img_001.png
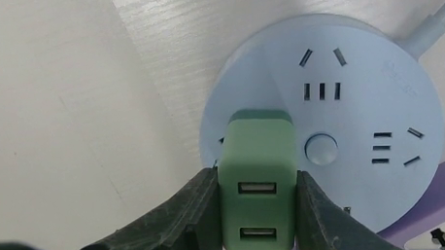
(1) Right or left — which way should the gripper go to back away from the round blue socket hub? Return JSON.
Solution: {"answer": "left"}
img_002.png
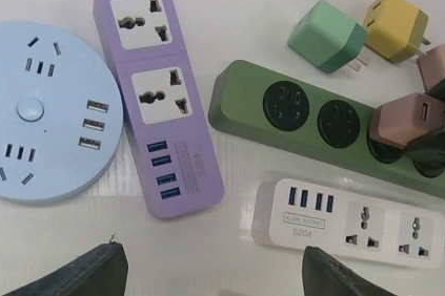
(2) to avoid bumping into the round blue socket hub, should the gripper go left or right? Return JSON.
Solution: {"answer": "right"}
